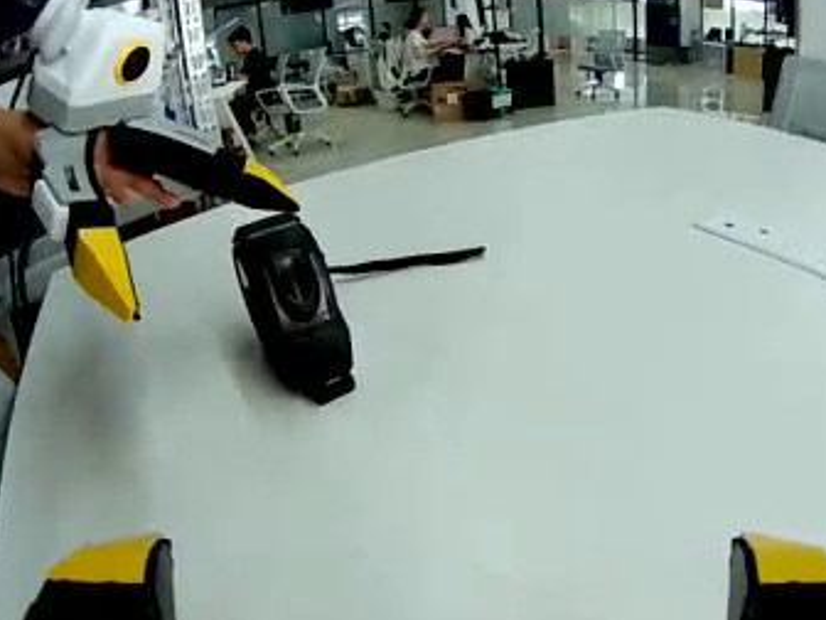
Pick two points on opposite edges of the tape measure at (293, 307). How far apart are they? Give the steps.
True span ≈ 10.4 cm
Opposite edges: (264, 221), (325, 400)
Span in the image = √((325 - 264)² + (400 - 221)²) = 189 px
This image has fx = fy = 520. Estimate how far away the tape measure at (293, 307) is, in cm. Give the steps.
Depth = focal length × true span / span in the image = 520 × 10.4 / 189 = 28.6 cm
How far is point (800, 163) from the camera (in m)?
0.636
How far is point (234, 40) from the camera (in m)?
4.404
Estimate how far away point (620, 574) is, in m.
0.170
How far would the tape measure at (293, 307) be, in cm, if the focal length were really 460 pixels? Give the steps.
Depth = focal length × true span / span in the image = 460 × 10.4 / 189 = 25.3 cm
